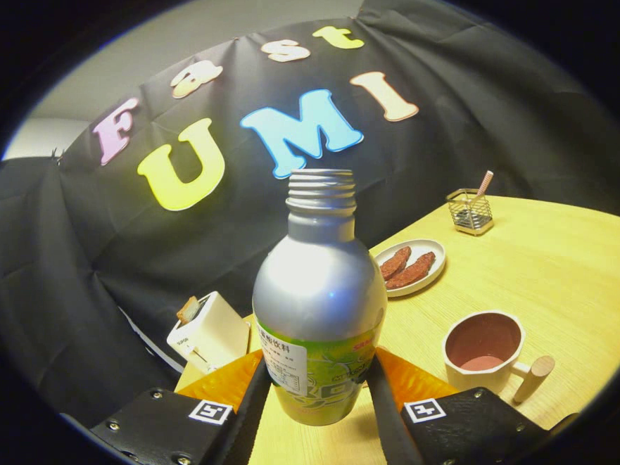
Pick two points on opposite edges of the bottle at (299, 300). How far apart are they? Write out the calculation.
Real span ~ 5.8 cm
Edge pixels: (253, 310), (384, 282)
Apparent span = sqrt((384 - 253)**2 + (310 - 282)**2) = 134 px
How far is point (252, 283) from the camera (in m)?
0.716
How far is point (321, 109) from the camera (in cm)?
61.8
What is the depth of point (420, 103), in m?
0.649
